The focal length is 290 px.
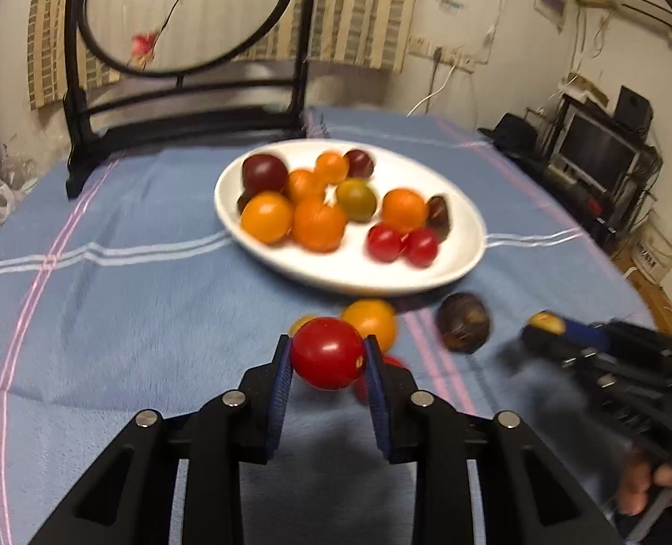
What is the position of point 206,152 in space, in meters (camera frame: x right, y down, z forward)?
(-0.184, -0.172, 0.360)

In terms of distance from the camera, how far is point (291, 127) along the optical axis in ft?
1.23

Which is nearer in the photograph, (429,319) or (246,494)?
(246,494)

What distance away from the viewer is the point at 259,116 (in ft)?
1.18

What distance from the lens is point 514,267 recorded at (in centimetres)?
26.5

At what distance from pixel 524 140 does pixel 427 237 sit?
1.16 metres

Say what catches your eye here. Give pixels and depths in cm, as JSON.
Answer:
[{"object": "red cherry tomato", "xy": [327, 353], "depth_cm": 10.2}]

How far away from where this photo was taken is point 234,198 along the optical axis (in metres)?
0.24

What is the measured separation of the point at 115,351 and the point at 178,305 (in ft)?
0.19

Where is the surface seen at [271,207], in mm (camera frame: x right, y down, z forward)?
(-46, -46, 200)

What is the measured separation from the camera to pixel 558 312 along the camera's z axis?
8.86 inches

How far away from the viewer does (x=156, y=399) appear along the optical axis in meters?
0.13

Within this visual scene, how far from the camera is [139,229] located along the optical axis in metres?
0.23

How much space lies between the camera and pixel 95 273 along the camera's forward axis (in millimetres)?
183

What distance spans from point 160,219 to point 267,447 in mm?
258

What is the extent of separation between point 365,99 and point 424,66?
303mm

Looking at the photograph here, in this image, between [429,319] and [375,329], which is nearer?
[375,329]

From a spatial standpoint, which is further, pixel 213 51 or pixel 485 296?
pixel 213 51
